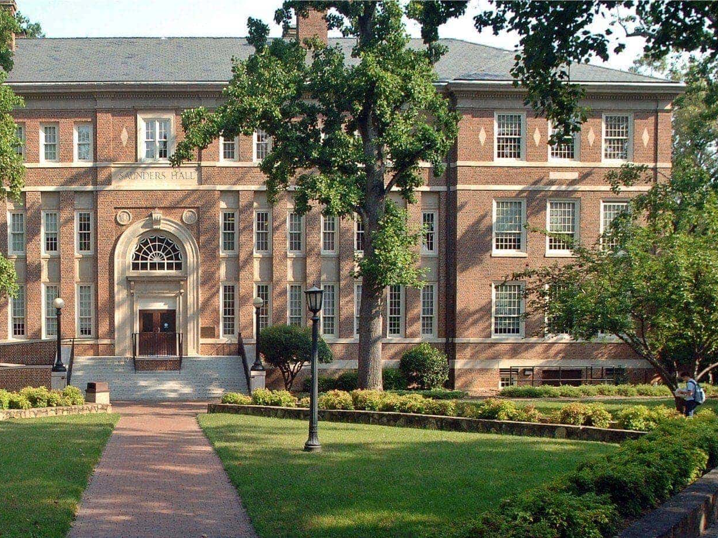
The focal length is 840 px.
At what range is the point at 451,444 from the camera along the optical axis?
49.3 feet

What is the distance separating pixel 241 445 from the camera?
15.1 meters

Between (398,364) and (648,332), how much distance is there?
486 inches

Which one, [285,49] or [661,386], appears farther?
[661,386]

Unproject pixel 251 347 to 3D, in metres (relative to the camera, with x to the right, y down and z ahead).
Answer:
(-4.02, 2.96, 31.56)

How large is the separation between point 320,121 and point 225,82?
173 inches

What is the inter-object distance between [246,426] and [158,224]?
1535 centimetres

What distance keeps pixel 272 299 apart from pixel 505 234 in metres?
9.17

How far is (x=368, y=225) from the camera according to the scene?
76.5ft

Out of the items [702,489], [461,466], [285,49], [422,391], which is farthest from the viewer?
[422,391]

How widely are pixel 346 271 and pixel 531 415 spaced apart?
1579 cm

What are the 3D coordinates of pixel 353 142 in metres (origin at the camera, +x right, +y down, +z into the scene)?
(-0.15, -3.37, 22.42)

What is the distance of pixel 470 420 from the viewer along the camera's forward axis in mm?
17680

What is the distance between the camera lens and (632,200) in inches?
1069

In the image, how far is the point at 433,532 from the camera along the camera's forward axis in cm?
747

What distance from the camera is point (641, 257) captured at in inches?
795

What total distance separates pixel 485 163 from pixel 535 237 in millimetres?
3361

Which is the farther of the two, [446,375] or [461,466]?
[446,375]

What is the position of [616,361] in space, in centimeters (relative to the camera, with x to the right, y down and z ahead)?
(968, 349, 3180)

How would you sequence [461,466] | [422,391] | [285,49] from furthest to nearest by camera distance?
[422,391] > [285,49] > [461,466]

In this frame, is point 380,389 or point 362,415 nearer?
point 362,415

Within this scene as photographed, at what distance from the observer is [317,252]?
106 feet

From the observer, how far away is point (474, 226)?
31.5 meters
